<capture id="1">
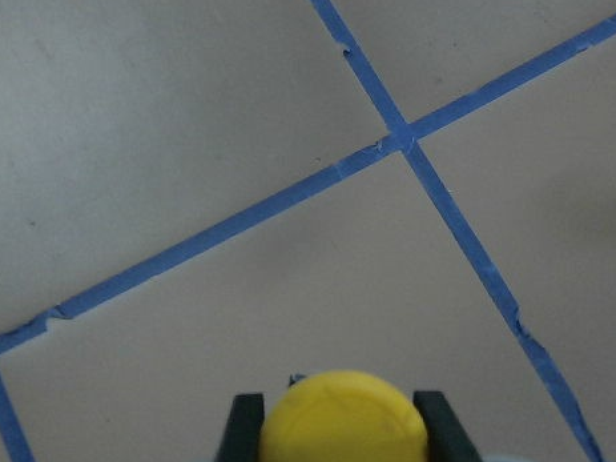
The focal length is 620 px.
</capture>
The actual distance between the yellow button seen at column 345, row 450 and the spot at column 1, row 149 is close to 267 mm.
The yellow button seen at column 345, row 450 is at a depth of 138 mm.
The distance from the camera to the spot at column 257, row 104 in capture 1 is 331 mm.
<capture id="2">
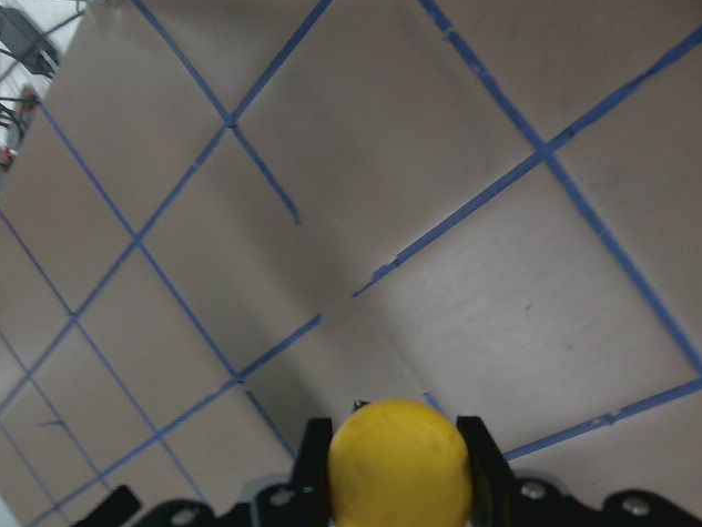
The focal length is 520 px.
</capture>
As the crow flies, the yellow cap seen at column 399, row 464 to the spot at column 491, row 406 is 427 mm.
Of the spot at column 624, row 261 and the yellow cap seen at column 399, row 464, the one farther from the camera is the spot at column 624, row 261.
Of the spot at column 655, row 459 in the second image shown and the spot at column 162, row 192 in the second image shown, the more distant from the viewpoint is the spot at column 162, row 192 in the second image shown.
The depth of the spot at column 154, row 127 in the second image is 636 mm.
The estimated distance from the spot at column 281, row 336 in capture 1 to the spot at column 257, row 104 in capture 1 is 123 mm.
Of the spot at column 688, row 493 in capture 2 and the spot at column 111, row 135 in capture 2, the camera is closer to the spot at column 688, row 493 in capture 2.
